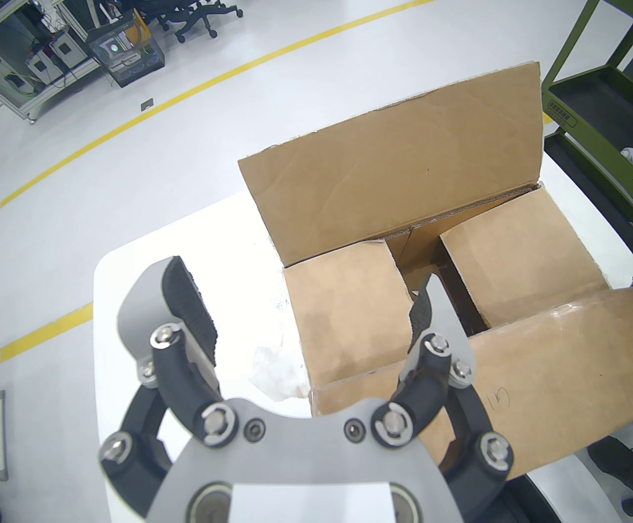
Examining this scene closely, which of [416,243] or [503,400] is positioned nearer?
[503,400]

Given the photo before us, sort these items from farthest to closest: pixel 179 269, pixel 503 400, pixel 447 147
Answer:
1. pixel 447 147
2. pixel 503 400
3. pixel 179 269

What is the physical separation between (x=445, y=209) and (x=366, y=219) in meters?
0.093

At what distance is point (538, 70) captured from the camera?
20.3 centimetres

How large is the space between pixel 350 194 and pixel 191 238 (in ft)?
1.326

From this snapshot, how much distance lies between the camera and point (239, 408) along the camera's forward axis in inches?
2.41

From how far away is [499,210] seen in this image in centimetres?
26.4

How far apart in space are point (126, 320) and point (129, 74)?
2.892 metres

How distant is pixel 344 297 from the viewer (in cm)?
24.9

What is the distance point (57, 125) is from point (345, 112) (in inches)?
105.24

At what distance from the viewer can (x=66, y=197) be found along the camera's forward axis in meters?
1.592

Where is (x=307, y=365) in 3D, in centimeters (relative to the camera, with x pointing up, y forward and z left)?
(-10.1, 23.2, 0.0)

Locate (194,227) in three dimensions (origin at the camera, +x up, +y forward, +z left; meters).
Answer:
(0.082, 0.524, 0.256)

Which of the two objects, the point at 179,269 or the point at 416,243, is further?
the point at 416,243

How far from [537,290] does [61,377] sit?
1876 mm

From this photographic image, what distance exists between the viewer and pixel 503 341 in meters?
0.184

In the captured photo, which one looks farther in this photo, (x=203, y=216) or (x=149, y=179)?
(x=149, y=179)

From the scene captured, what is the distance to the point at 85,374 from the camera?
111.9 centimetres

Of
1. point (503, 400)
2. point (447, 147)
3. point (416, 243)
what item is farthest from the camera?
point (416, 243)

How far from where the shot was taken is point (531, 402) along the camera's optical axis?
171 mm

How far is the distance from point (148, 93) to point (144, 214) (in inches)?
48.95

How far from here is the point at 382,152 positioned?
22.8cm

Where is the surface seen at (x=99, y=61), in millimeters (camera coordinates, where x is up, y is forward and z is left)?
(1696, 1763, 1754)
